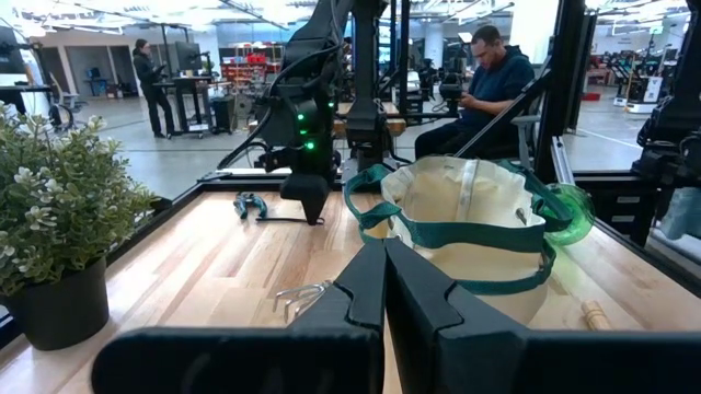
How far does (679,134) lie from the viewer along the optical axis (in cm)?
74.5

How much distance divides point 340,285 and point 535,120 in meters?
0.81

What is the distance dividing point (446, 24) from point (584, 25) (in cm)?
361.2

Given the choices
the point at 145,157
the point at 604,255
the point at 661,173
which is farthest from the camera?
the point at 145,157

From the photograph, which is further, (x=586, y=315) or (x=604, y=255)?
(x=604, y=255)

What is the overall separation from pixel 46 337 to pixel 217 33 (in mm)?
4483

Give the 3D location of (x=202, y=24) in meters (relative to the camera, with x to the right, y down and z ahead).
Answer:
(-1.742, -2.026, 4.061)

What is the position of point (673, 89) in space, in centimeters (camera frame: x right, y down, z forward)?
(65.7, -22.7, 71.9)

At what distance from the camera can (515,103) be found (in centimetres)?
79.1

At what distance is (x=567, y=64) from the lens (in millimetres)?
671

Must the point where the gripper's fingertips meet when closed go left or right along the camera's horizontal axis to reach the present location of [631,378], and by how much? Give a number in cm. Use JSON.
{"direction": "right", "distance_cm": 1.8}

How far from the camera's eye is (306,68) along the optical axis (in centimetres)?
46.3

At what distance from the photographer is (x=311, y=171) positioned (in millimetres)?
543

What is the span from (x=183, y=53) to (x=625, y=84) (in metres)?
5.07

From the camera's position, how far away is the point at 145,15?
13.103ft

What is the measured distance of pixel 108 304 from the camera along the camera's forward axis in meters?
0.43

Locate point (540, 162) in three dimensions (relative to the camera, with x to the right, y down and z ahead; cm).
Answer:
(39.4, -7.8, 74.0)

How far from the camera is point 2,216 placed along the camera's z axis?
11.49 inches

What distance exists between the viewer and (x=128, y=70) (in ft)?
14.07

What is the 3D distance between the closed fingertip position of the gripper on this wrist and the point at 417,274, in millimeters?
30

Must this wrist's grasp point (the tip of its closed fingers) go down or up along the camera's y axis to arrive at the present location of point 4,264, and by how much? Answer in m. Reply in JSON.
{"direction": "down", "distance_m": 0.037}

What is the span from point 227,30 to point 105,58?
1.53m

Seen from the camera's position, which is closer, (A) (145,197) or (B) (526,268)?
(B) (526,268)

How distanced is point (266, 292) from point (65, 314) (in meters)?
0.20

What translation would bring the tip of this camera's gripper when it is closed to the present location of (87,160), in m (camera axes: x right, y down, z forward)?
(-0.254, -0.055, 0.213)

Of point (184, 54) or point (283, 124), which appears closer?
point (283, 124)

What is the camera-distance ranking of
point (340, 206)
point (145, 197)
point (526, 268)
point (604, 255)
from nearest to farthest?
point (526, 268) → point (145, 197) → point (604, 255) → point (340, 206)
